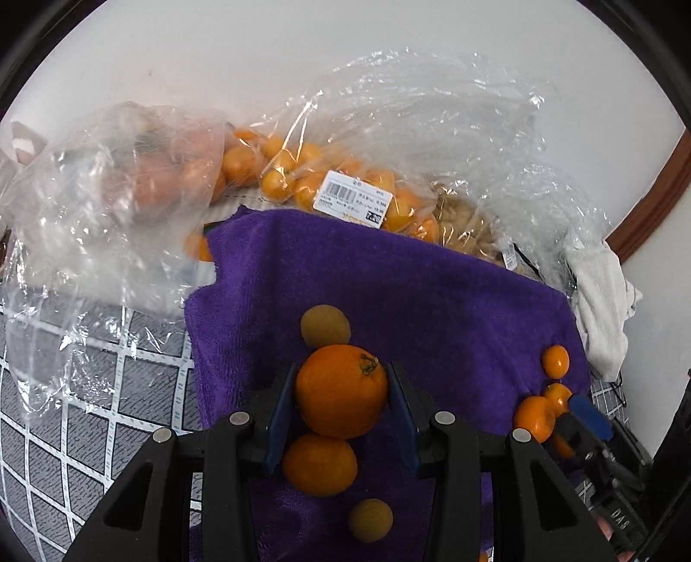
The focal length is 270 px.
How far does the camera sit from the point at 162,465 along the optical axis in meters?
0.05

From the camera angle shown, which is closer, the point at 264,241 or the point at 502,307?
the point at 264,241

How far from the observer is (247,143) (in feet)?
0.65

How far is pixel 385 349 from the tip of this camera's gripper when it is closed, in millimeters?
48

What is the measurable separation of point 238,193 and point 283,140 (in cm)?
6.2

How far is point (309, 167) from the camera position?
0.20 m

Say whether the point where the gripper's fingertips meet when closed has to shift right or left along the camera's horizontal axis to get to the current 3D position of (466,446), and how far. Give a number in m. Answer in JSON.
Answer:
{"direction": "right", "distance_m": 0.036}

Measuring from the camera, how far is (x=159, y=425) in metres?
0.10

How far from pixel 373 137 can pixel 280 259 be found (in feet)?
0.52

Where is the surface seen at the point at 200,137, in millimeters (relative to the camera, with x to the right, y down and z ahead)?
(-113, -131, 161)

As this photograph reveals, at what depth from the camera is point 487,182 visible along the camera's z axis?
9.72 inches

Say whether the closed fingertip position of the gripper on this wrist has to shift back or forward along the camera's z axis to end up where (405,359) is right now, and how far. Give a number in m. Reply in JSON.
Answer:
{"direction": "forward", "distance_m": 0.038}

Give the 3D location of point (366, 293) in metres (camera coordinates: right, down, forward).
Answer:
(0.017, -0.005, 0.181)

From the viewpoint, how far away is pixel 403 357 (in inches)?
6.63

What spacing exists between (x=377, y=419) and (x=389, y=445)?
0.05 metres

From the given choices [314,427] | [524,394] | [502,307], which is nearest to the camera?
[314,427]

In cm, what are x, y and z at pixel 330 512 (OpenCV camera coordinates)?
(-0.6, 10.8, 10.3)

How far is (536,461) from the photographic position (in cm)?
4.9

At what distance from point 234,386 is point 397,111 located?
257 mm

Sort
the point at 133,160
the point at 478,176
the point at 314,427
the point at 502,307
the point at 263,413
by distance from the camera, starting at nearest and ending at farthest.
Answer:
the point at 263,413 < the point at 314,427 < the point at 133,160 < the point at 502,307 < the point at 478,176

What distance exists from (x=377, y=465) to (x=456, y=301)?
0.14 metres

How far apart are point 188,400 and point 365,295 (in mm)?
129

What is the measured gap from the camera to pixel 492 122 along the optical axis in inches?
8.09

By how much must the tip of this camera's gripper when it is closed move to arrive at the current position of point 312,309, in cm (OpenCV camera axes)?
(-1.6, -3.0, 1.5)

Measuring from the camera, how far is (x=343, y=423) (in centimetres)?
9.5

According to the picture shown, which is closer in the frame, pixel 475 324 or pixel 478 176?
pixel 475 324

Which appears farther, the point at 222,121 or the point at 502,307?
the point at 502,307
